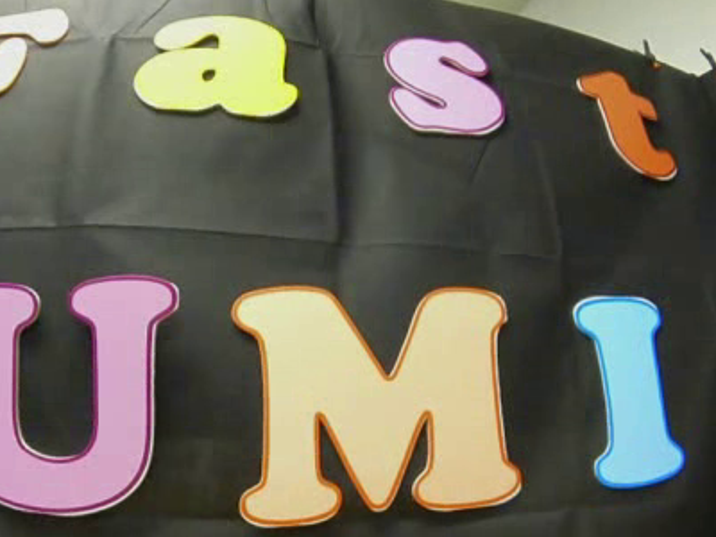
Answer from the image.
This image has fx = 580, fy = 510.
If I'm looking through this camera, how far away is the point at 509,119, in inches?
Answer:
27.8
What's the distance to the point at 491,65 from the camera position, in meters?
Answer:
0.747
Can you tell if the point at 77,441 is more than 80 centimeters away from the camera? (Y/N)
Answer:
N
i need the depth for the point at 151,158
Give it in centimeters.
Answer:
57.5
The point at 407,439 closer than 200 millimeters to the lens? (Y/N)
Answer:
N
